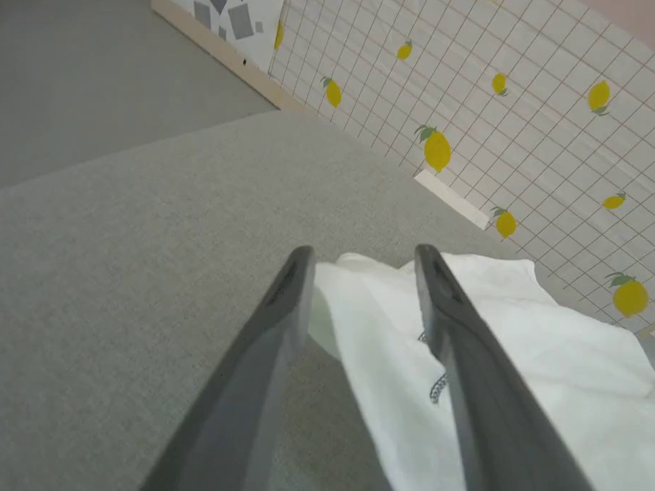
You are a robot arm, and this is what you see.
[INFO] range the surface at (67, 327) to the surface at (501, 132) (cm): 87.2
[INFO] far object the surface at (425, 191) vs the surface at (67, 327): surface at (425, 191)
[INFO] the surface at (501, 132) farther than the surface at (92, 183) by (cm): 52.1
[INFO] the surface at (125, 15)/the surface at (37, 463) closer to camera: surface at (37, 463)
[INFO] distance from camera to the surface at (257, 89) (cm): 115.4
[INFO] the surface at (425, 191) ↔ the surface at (92, 183) distance (cm): 34.3
